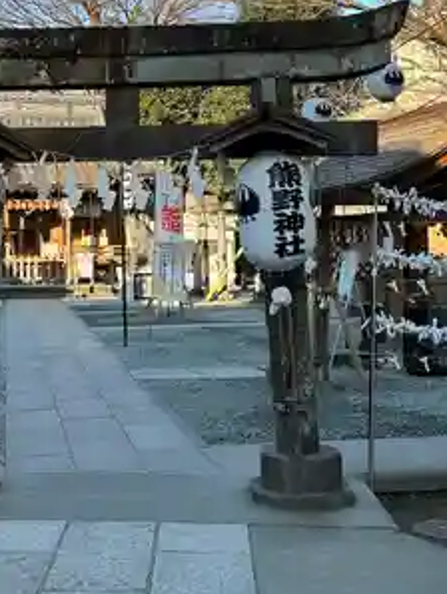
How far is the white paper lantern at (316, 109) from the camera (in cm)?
1038.3
